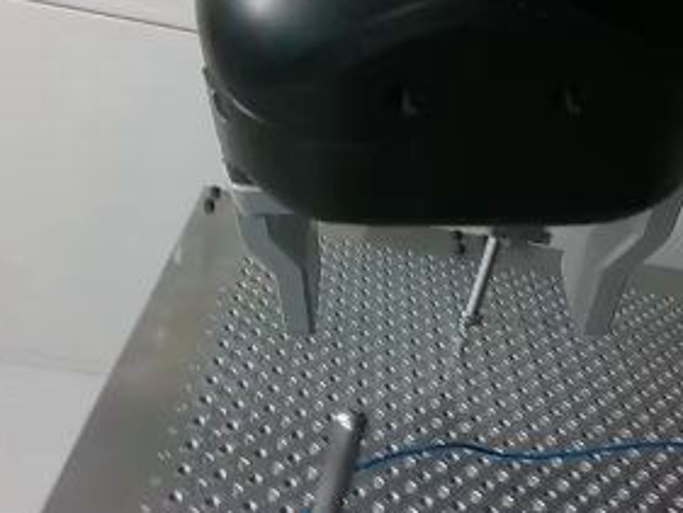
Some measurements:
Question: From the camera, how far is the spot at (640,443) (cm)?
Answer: 49.9 centimetres.

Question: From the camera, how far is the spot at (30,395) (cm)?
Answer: 135.7 centimetres.

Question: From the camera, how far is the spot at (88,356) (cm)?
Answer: 141.1 centimetres.

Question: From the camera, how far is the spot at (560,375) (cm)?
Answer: 55.8 centimetres.

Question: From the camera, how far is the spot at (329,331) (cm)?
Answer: 55.7 centimetres.

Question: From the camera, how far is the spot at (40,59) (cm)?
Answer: 113.6 centimetres.

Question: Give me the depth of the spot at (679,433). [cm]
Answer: 52.1 centimetres.

